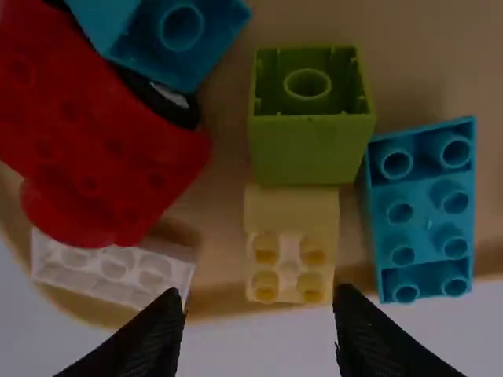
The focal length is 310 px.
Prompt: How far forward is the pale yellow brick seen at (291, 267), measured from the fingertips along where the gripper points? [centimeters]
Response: Approx. 1.7 cm

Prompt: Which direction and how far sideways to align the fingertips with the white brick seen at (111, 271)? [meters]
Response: Left by 0.059 m

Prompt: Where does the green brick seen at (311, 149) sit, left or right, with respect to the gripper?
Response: Right

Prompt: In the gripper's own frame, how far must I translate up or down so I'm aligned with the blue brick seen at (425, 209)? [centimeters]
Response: Up by 2.5 cm

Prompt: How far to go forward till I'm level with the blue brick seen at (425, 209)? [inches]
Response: Approx. 0.5 in

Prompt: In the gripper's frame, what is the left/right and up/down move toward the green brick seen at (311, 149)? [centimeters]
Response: Right by 1.4 cm, up by 4.6 cm

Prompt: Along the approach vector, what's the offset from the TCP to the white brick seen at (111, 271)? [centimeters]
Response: Approx. 2.5 cm

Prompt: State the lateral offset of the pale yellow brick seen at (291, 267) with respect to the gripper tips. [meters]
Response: Right by 0.012 m

